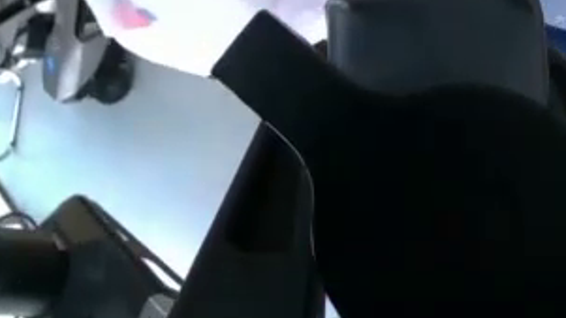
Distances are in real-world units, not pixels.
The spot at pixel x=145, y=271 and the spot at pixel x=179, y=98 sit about 136.7 centimeters from each other.
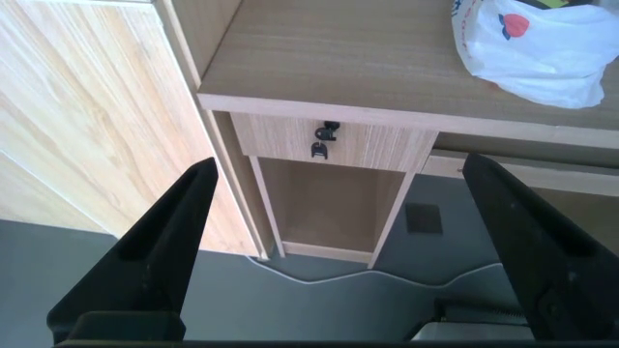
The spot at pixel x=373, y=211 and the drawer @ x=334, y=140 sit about 56.0 centimeters from each other.
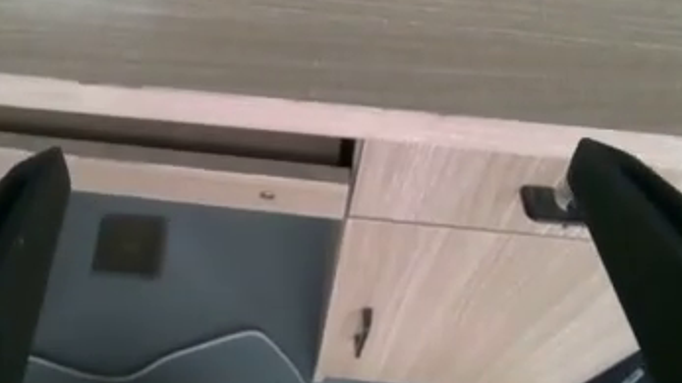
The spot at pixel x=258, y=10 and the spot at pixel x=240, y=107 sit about 6.3 centimeters from each other.
